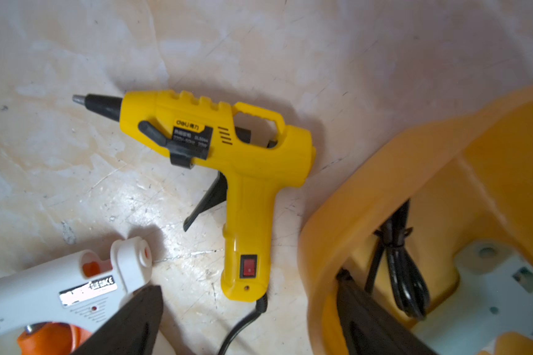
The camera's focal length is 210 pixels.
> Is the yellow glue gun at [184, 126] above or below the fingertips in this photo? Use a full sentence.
The yellow glue gun at [184, 126] appears above the fingertips in the photo.
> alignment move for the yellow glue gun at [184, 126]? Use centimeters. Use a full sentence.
Pointing the fingers straight at the yellow glue gun at [184, 126] calls for a shift of 3.5cm left and 6.3cm up.
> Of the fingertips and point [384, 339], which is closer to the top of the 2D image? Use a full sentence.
The fingertips are nearer the top of the 2D image than point [384, 339].
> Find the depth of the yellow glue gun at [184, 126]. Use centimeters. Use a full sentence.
From where the picture was taken, the yellow glue gun at [184, 126] is about 11.3cm away.
